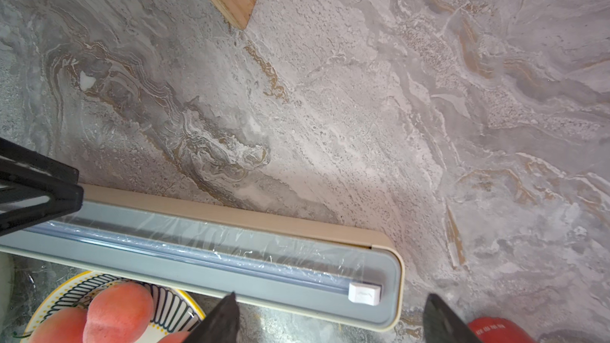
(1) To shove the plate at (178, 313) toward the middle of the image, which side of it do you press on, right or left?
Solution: left
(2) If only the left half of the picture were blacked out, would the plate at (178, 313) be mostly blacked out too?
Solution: yes
